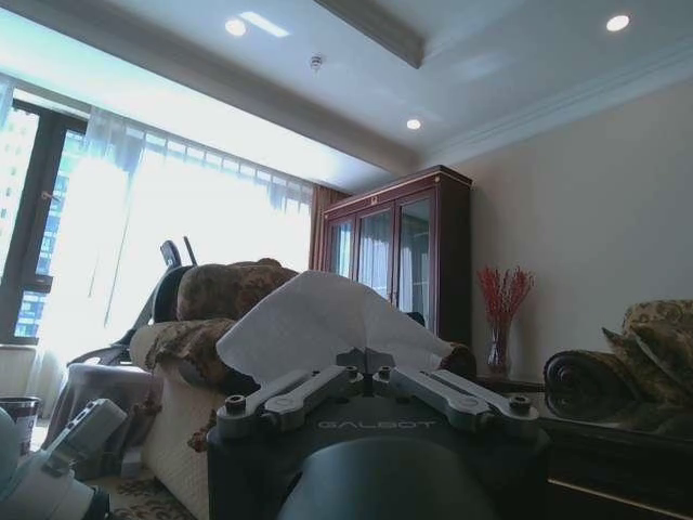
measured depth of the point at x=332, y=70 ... 2.98 metres
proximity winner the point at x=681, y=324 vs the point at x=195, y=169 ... the point at x=681, y=324
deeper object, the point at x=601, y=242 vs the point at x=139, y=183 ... the point at x=139, y=183
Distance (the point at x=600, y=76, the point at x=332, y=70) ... 1.82 metres
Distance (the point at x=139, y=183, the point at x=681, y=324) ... 3.74 metres
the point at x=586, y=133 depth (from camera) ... 2.88 metres
